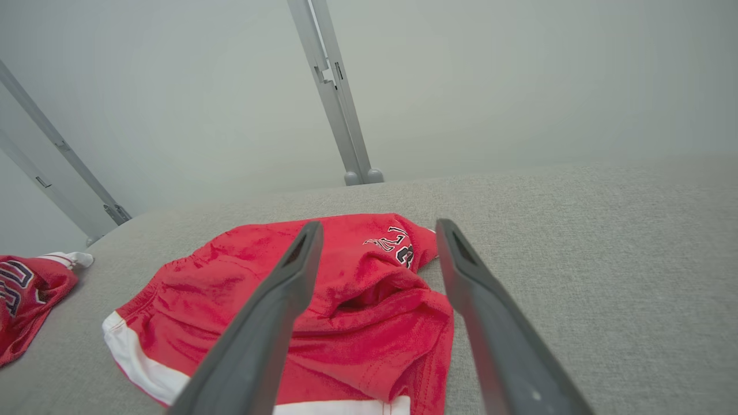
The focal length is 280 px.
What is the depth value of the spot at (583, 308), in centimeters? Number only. 19.7
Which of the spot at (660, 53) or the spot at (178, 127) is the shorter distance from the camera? spot at (660, 53)
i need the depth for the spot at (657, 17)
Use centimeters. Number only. 43.7
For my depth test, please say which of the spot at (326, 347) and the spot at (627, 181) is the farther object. spot at (627, 181)
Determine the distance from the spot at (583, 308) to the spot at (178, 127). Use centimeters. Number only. 98.2
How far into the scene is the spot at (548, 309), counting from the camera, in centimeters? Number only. 20.2
